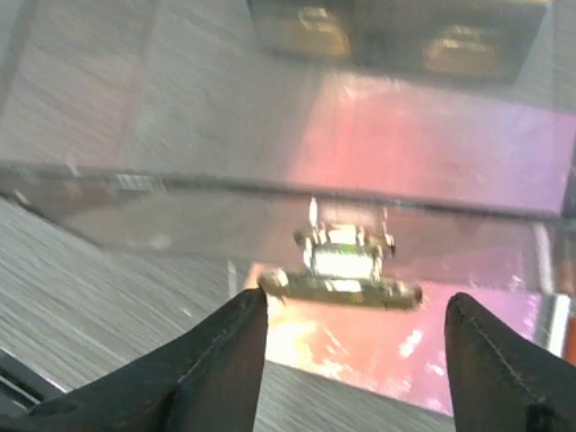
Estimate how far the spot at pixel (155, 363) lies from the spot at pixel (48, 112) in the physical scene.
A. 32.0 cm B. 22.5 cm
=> A
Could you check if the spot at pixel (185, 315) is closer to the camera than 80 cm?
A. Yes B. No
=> A
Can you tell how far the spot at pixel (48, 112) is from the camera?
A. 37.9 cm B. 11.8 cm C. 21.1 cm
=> A
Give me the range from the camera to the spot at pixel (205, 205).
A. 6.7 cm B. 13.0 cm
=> B
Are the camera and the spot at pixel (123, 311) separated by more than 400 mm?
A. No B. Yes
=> A
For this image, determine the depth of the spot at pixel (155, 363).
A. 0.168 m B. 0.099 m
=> B
